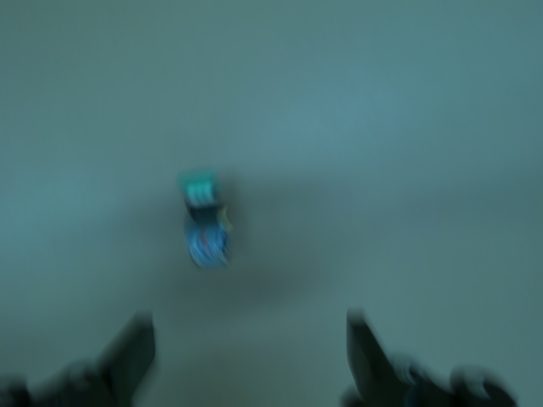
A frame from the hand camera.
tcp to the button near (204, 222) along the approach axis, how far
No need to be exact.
Approximately 15 centimetres
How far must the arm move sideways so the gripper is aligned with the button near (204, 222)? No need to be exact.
5 centimetres left
